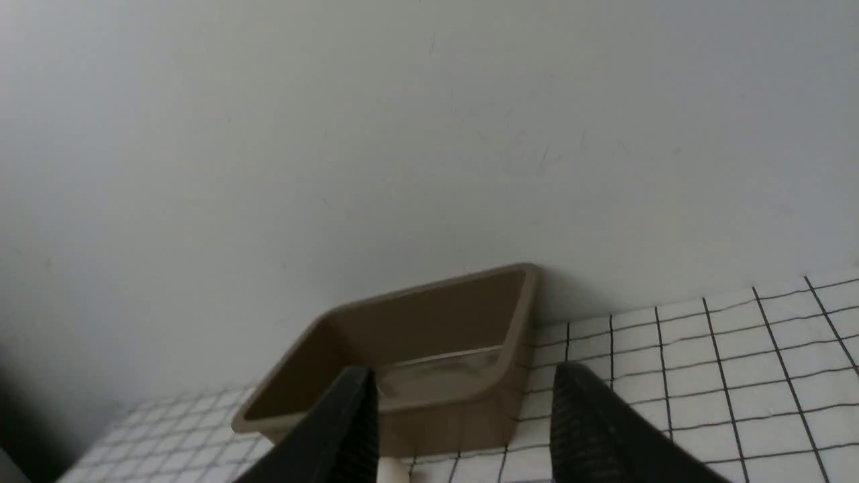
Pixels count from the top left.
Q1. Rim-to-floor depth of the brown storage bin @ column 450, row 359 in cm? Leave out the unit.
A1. 9.3

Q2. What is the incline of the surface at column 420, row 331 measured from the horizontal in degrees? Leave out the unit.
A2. 89

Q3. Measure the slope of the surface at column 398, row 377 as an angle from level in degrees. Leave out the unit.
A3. 1

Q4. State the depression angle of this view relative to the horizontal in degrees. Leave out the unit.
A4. 18

